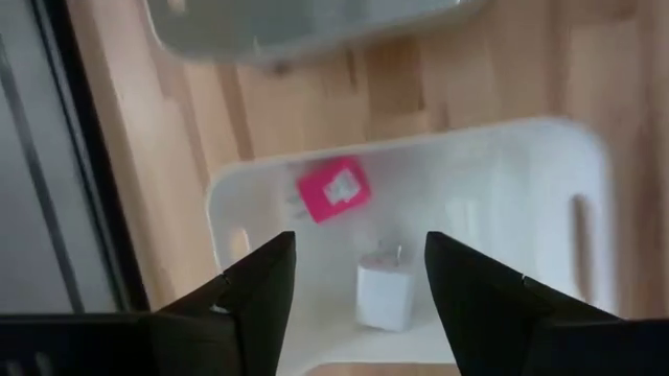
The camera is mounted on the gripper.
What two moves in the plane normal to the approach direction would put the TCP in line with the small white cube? right by 2.3 cm; down by 8.9 cm
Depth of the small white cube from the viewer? about 22.9 cm
